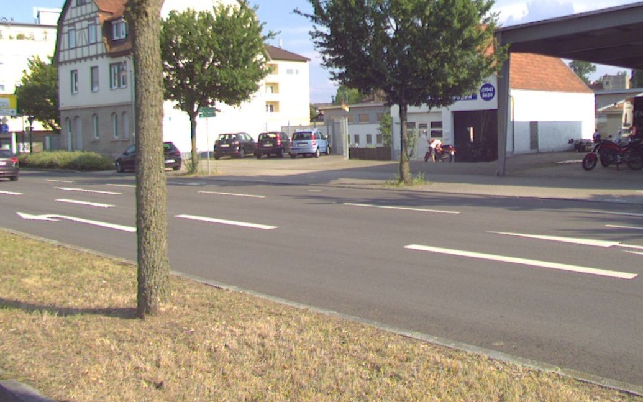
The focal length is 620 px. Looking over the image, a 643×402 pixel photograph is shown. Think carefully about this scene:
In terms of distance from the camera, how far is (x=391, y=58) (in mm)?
18515

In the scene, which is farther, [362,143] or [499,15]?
[362,143]

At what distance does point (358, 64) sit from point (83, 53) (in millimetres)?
27900

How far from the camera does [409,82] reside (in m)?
18.1

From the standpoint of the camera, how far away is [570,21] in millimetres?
17978

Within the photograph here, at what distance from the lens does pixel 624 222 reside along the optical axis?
33.3ft

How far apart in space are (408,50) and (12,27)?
222 feet

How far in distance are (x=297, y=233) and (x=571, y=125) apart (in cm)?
3042

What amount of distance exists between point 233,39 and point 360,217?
14.9m

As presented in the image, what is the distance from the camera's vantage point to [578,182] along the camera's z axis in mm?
17450

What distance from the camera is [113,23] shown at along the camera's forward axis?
3860 centimetres

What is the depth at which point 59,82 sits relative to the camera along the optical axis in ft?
176

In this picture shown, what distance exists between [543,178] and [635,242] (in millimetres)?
11231

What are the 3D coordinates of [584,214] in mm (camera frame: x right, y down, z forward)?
(4969, 255, 11332)

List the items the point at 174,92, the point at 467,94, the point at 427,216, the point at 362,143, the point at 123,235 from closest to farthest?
the point at 123,235, the point at 427,216, the point at 467,94, the point at 174,92, the point at 362,143

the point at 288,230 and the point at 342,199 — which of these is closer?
the point at 288,230

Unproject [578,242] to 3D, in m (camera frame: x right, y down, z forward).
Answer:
(3.56, 0.56, 8.38)

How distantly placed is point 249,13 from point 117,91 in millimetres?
14994

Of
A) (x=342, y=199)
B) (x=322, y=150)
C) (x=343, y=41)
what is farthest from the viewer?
(x=322, y=150)

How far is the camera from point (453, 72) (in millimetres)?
17354

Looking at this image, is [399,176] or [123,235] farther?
[399,176]

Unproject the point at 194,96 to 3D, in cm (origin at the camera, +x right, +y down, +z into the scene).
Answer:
(-533, -434, 2669)

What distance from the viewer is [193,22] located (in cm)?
2558
